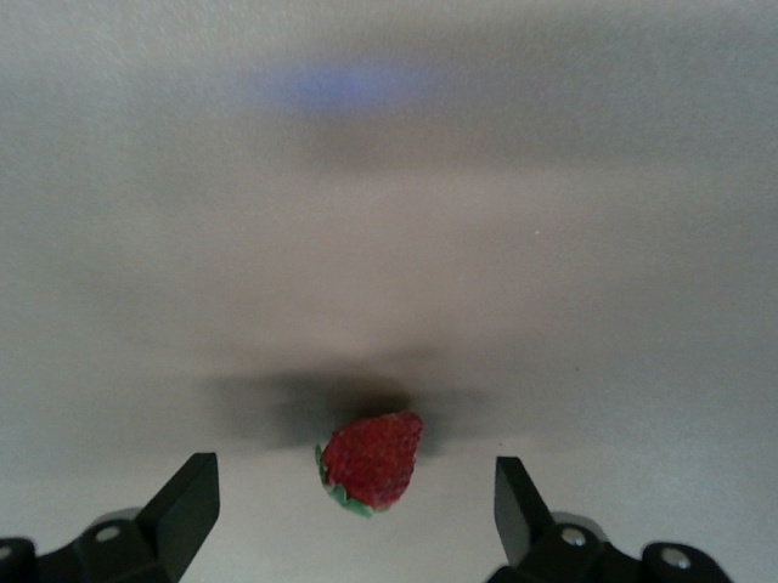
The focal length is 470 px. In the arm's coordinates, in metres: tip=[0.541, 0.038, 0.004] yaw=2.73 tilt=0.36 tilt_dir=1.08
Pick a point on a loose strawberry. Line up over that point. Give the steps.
Loose strawberry: at (371, 459)
Spot straight below the gripper: (361, 464)
Error right in the picture ~ 0.005 m
Error up in the picture ~ 0.014 m
Picture right, in the arm's axes = (cos(yaw), sin(yaw)) = (cos(2.73), sin(2.73)) = (-0.916, 0.400)
Picture up, in the arm's axes = (-sin(yaw), cos(yaw)) = (-0.400, -0.916)
Move = error right * picture right + error up * picture up = 0.005 * (-0.916, 0.400) + 0.014 * (-0.400, -0.916) = (-0.010, -0.011) m
New position = tip + move = (0.541, 0.038) + (-0.010, -0.011) = (0.531, 0.027) m
Distance to move = sqrt((-0.010)**2 + (-0.011)**2) = 0.015 m
Already lined up (within 0.02 m)? 0.015 < 0.02, so yes
